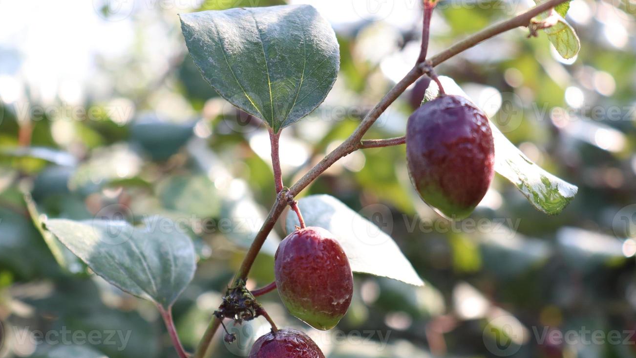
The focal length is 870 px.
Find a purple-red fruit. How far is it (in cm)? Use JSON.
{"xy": [451, 155], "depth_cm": 19.1}
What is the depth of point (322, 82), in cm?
23.0
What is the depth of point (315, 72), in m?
0.230
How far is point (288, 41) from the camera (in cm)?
22.9
